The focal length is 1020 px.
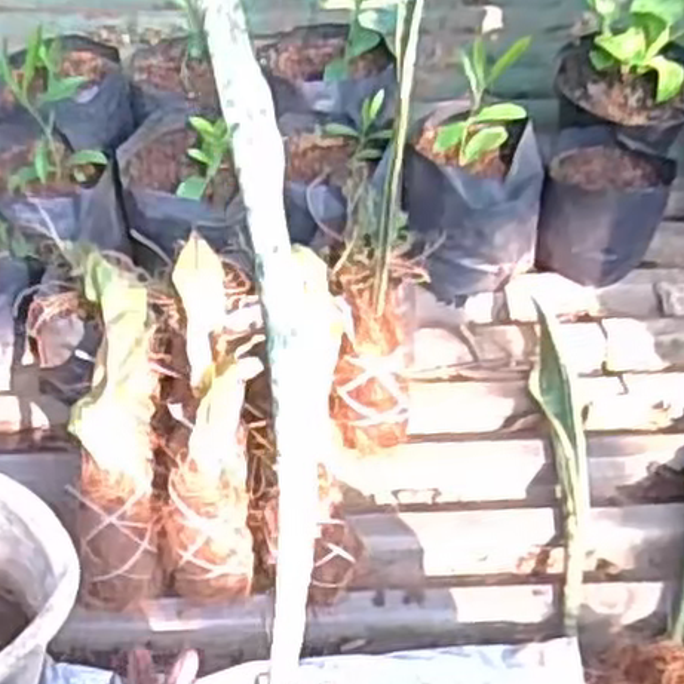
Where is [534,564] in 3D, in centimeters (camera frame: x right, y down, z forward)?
(17.0, 19.8, 90.3)

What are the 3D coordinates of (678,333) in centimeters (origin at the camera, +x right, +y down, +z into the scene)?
(35.5, -0.6, 112.4)

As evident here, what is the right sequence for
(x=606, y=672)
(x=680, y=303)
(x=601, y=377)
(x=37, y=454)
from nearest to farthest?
(x=606, y=672), (x=37, y=454), (x=601, y=377), (x=680, y=303)

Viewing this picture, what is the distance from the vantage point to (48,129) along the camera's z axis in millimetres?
1018

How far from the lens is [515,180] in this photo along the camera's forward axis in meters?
1.11

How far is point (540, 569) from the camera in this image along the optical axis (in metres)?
0.90

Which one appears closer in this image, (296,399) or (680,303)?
(296,399)

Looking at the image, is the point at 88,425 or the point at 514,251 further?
the point at 514,251

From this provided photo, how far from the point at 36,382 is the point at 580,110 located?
672mm

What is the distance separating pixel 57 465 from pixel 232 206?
30.9 cm

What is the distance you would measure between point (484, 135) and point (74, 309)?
47.6cm

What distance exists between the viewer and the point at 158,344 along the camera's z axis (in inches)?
36.10

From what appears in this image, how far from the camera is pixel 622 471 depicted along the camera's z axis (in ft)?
3.24

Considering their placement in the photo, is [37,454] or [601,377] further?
[601,377]

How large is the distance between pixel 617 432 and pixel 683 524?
0.13 m

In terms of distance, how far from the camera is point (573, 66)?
1.24 m

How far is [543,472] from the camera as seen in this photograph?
97.3 cm

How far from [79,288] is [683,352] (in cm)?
62.1

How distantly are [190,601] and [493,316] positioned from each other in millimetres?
495

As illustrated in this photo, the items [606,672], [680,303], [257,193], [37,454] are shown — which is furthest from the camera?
[680,303]

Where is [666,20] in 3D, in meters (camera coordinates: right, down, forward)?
(0.337, -0.332, 1.149)

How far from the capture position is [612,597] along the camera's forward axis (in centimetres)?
86.6

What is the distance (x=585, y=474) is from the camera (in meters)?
0.95
